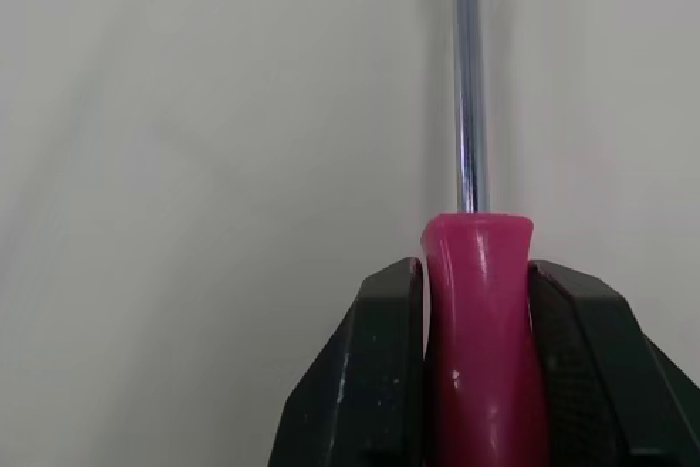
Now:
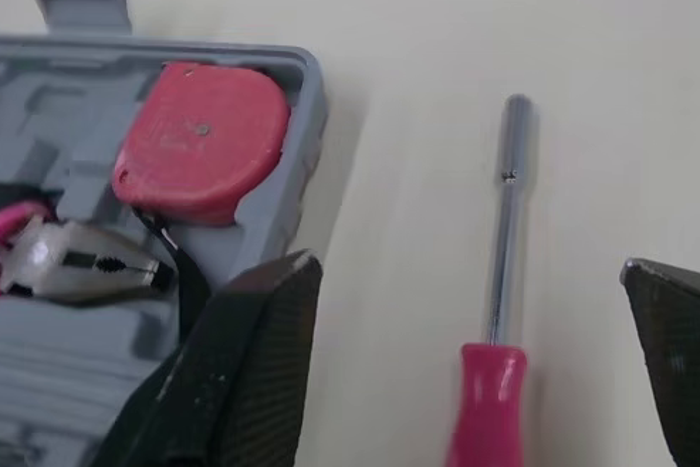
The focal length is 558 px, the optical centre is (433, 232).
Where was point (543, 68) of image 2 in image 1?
out of view
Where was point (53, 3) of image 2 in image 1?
out of view
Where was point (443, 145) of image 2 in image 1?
out of view
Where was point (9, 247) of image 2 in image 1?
out of view
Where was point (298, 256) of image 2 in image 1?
on the gripper
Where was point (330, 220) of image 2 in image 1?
out of view
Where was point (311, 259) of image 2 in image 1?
on the gripper
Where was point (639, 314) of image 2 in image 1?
on the gripper
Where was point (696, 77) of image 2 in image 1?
out of view
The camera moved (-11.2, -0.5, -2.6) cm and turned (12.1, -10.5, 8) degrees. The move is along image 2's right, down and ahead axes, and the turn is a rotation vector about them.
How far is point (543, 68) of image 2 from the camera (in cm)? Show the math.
Match in image 1: out of view, so can't triangulate
Estimated depth ~ 19.8 cm
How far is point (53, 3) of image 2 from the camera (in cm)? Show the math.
Match in image 1: out of view, so can't triangulate
Estimated depth ~ 20.6 cm
